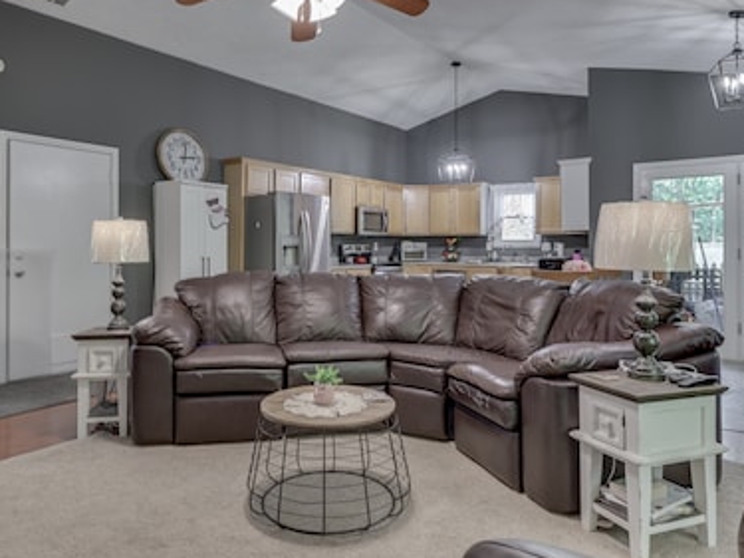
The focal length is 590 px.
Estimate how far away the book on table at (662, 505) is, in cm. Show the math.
Edge pixels: (597, 500), (694, 501)
Actual span: about 37.7 cm
Span in the image = sqrt((694 - 597)^2 + (501 - 500)^2) = 97 px
Depth = focal length * actual span / span in the image = 590 * 37.7 / 97 = 229.3 cm
